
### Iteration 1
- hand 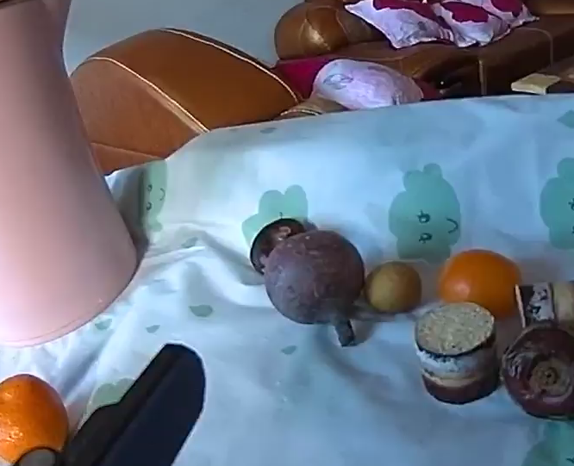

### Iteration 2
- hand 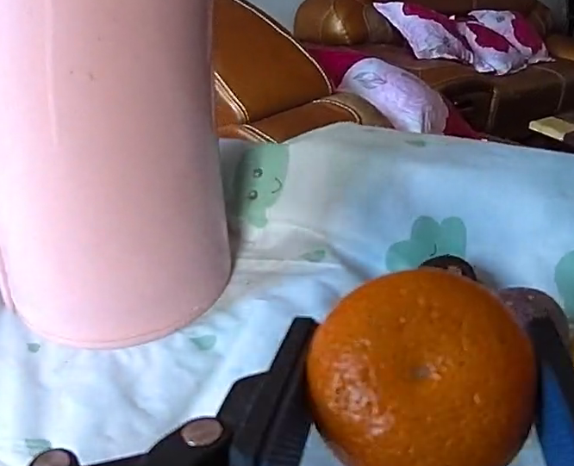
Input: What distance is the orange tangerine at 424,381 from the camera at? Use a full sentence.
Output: From the lens, the orange tangerine at 424,381 is about 9 cm away.
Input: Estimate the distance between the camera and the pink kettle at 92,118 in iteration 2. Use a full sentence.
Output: The distance between the camera and the pink kettle at 92,118 in iteration 2 comes out to 21 cm.
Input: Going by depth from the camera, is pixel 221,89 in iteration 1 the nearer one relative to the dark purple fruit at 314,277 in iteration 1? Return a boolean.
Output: False
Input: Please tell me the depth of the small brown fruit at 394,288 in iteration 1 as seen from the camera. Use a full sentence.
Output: Seen from the camera, the small brown fruit at 394,288 in iteration 1 lies at a depth of 26 cm.
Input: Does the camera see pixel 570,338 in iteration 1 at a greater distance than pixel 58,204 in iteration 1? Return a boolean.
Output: False
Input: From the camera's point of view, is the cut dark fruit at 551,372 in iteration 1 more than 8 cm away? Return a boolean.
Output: True
